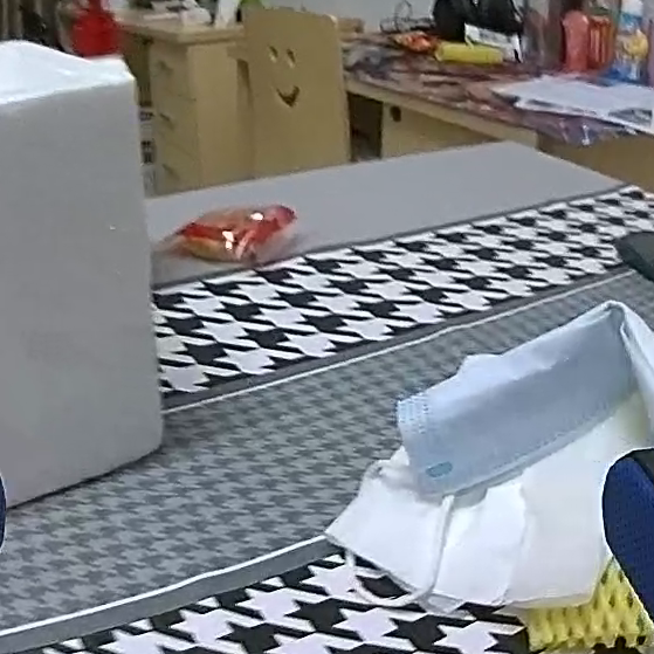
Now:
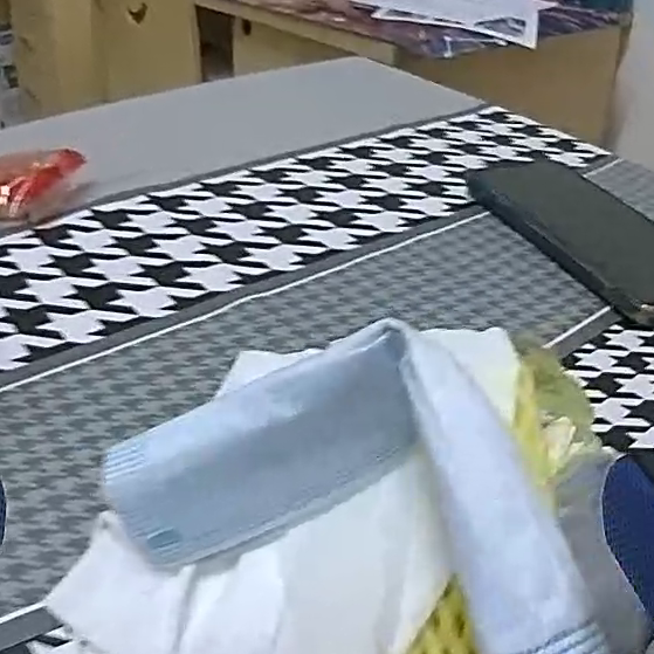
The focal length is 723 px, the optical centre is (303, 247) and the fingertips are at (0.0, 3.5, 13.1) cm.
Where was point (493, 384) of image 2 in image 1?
out of view
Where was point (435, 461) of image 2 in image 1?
[649, 390]
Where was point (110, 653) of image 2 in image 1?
[382, 568]
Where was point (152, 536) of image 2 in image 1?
[430, 467]
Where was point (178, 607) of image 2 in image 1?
[439, 531]
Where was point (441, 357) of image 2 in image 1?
[646, 331]
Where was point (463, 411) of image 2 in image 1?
out of view
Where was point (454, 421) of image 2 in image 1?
out of view
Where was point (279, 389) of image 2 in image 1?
[535, 349]
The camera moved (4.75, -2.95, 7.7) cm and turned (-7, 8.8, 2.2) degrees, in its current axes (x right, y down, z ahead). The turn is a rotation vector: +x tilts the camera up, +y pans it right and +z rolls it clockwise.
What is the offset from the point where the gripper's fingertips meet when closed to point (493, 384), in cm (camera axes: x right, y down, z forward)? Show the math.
Match in image 1: out of view, so can't triangulate
Estimated depth: about 19.1 cm
Right of the camera: about 5.2 cm
Down from the camera: about 3.8 cm
From the fingertips = (right, down, depth) - fingertips = (5.2, 3.8, 19.1) - (0.0, 3.5, 13.1) = (5.2, 0.3, 6.0) cm
Between the fingers? no
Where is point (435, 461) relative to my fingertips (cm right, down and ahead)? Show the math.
Match in image 1: (649, 390)
Lens distortion: large, but it mostly cancels out here
Corrected for the turn = (649, 390) rotated by (7, -8.8, -2.2) degrees = (520, 284)
Shift in y = 284 - 461 = -177 px
Pixels from centre = 284 - 247 = 37 px
Depth = (focal length * move down - pixels from centre * move ahead) / shift = (723 * (-2.95) - 37 * 7.7) / (-177) = (-2132.85 - 284.9) / (-177) = -2417.75 / (-177) = 13.7 cm
Right of the camera: about 2.6 cm
Down from the camera: about 4.2 cm
From the fingertips = (right, down, depth) - fingertips = (2.6, 4.2, 13.7) - (0.0, 3.5, 13.1) = (2.6, 0.7, 0.6) cm
Between the fingers? maybe
